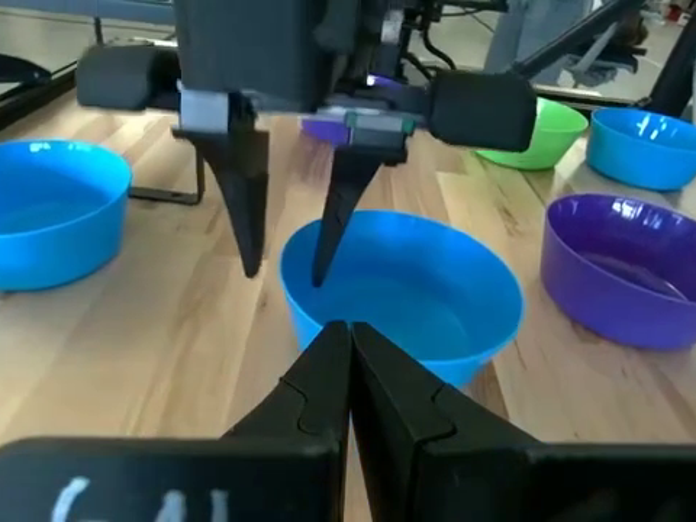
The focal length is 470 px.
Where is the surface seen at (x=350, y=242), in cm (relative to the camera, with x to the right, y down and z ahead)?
(0.1, -1.0, 26.9)

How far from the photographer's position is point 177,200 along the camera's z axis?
346 mm

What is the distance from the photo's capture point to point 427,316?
265 mm

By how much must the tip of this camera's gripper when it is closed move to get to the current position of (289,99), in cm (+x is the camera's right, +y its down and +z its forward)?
(-1.9, -6.8, 3.0)

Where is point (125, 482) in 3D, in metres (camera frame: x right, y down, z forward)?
(-0.016, 0.016, 0.033)

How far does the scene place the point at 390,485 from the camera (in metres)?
0.07

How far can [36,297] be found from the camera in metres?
0.25

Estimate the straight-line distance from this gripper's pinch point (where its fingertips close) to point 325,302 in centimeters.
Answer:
15.2

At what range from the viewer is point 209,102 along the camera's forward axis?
0.17 m

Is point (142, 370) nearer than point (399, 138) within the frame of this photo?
No

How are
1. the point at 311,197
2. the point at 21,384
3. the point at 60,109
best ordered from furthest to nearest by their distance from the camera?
the point at 60,109 > the point at 311,197 > the point at 21,384

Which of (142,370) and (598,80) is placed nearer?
(142,370)

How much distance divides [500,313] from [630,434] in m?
0.08

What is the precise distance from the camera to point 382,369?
0.263 feet

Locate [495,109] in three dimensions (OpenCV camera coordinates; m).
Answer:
(0.051, -0.053, 0.168)

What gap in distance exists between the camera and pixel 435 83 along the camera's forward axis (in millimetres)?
173

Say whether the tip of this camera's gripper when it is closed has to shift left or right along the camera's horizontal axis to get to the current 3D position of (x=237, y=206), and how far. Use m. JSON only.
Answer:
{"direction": "left", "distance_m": 0.053}

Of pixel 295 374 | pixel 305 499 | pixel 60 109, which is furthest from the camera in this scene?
pixel 60 109

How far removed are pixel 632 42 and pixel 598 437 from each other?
3.42 m

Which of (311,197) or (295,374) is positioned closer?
(295,374)

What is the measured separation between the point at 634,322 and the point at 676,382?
3.8 centimetres

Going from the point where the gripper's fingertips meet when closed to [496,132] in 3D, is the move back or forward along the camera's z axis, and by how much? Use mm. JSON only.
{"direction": "forward", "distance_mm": 60}

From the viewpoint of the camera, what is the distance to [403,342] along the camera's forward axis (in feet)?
0.82

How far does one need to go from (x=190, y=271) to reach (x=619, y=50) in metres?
3.45

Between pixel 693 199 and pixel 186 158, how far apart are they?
18.93 inches

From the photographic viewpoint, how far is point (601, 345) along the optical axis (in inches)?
11.08

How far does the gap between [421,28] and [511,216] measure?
1.073 feet
